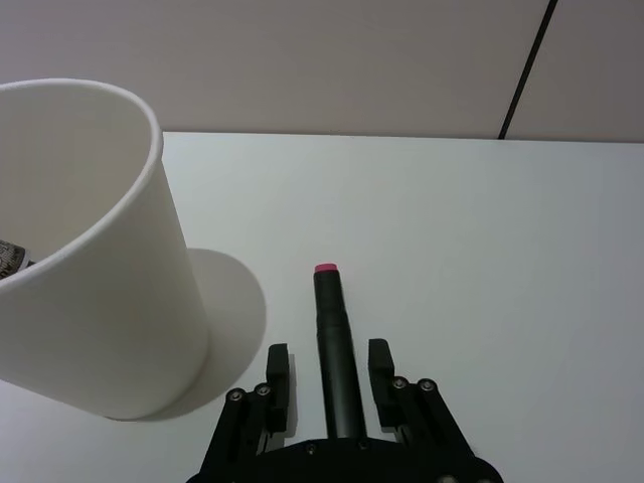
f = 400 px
Checking the spot at pixel x=245, y=76 against the spot at pixel x=491, y=282, the farther from the camera turns out to be the spot at pixel x=245, y=76.
The estimated depth of the spot at pixel x=424, y=131 from the camera is 284 millimetres.
Out of the spot at pixel x=631, y=301 and the spot at pixel x=83, y=366, the one further from the camera is the spot at pixel x=631, y=301.
